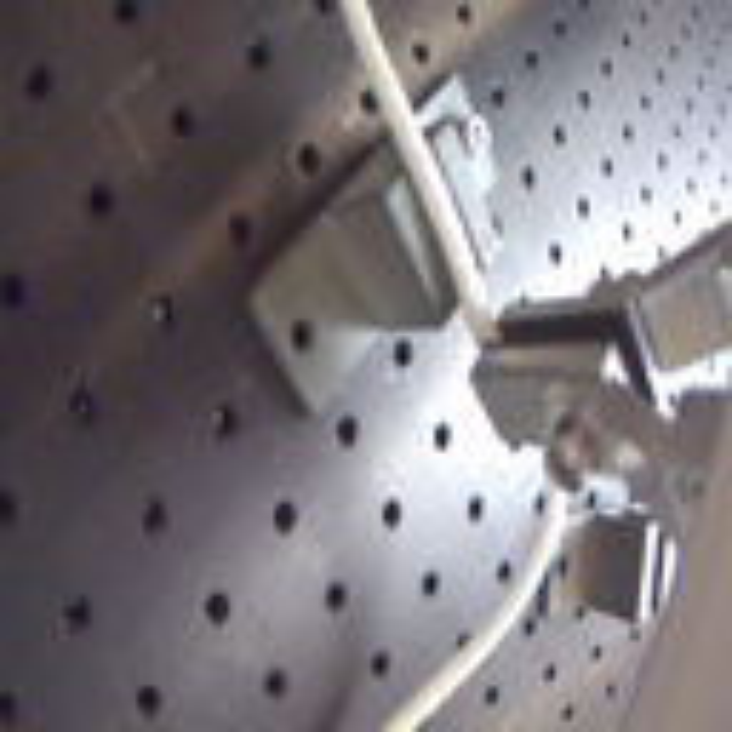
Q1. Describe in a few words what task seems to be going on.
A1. Possibly handling or routing a cable

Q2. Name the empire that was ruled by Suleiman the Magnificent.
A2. The Ottoman Empire

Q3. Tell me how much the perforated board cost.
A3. Can't tell from the photo

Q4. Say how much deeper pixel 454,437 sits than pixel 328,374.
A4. approx. 1.3 in

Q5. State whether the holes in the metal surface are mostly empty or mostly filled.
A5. The holes are mostly empty.

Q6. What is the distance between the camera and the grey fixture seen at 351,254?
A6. approx. 6.0 in

